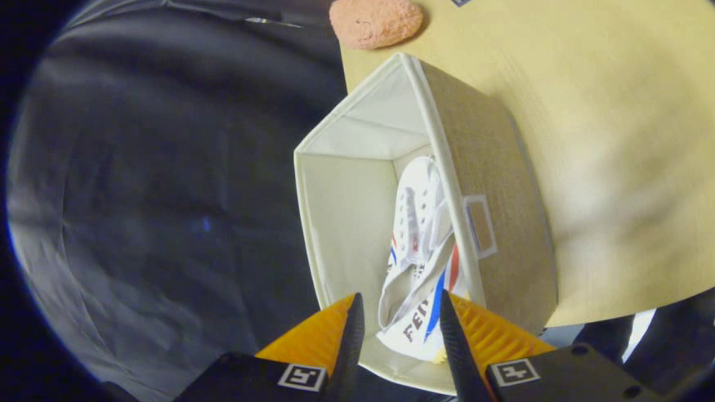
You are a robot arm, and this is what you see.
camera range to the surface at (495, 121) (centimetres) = 21.7
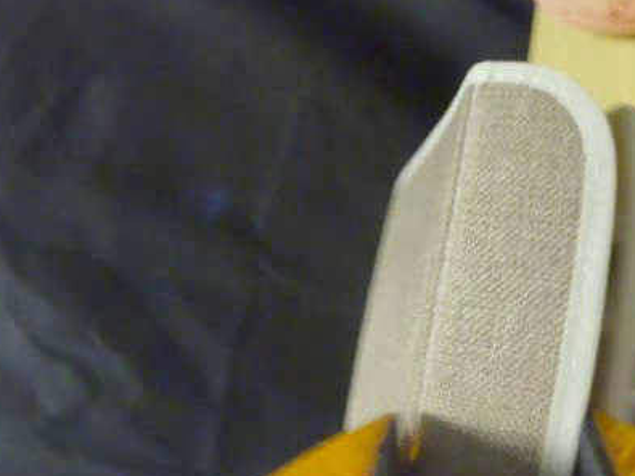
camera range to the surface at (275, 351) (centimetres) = 67.8
